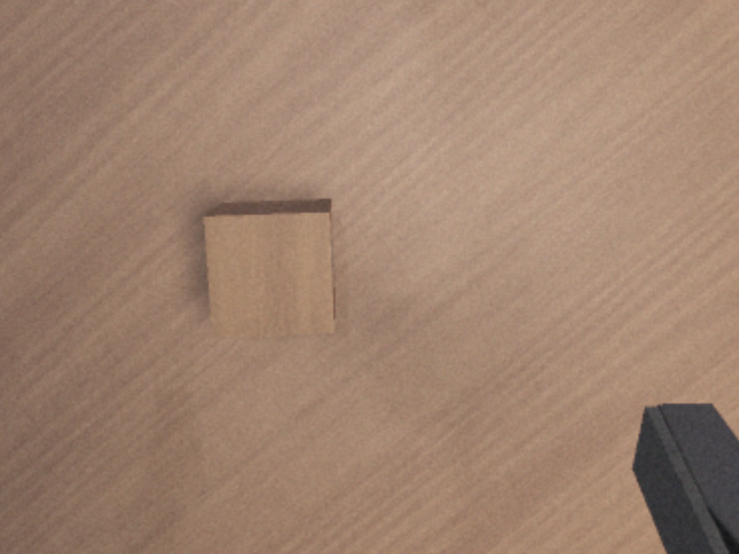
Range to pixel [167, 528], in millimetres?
~261 millimetres
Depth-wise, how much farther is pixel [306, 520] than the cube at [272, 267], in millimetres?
~49 millimetres
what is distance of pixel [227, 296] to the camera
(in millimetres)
~214 millimetres
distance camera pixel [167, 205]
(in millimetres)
~240 millimetres
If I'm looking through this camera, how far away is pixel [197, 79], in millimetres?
~233 millimetres
